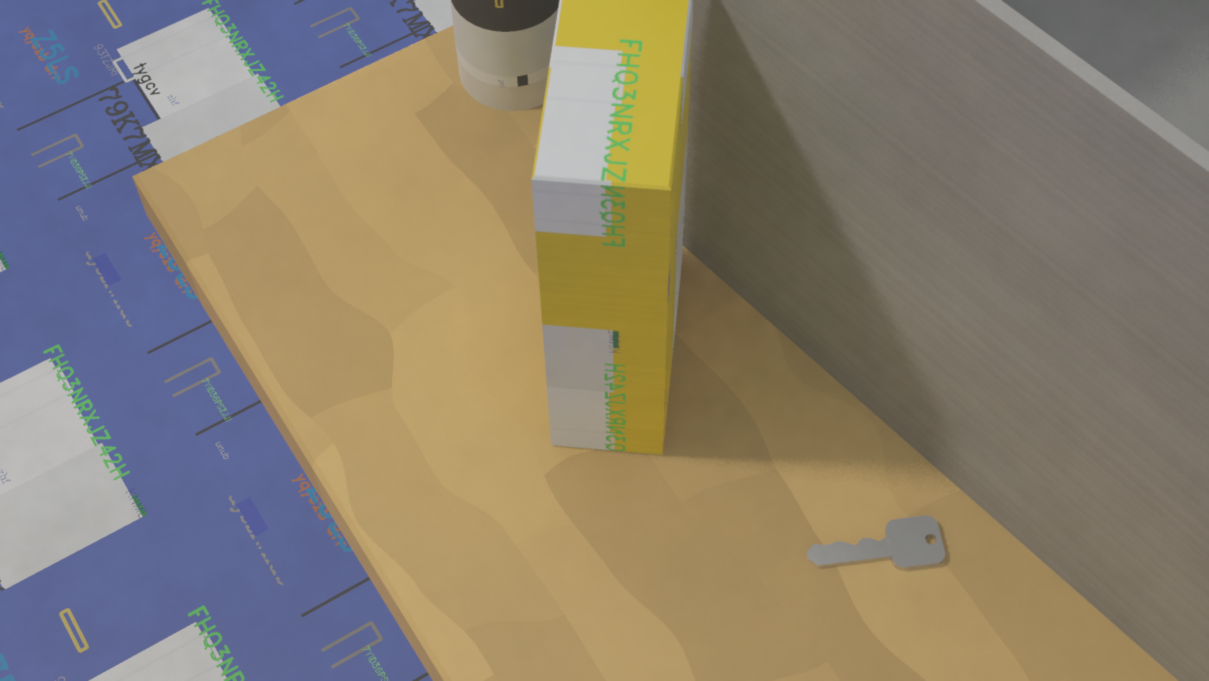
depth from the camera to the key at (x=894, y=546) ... 64.0 centimetres
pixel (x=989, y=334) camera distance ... 57.8 centimetres
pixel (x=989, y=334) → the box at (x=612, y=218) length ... 12.7 centimetres
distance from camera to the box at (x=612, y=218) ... 54.4 centimetres
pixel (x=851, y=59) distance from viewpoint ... 54.5 centimetres
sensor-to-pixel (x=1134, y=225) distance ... 48.9 centimetres
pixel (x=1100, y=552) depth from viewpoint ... 60.5 centimetres
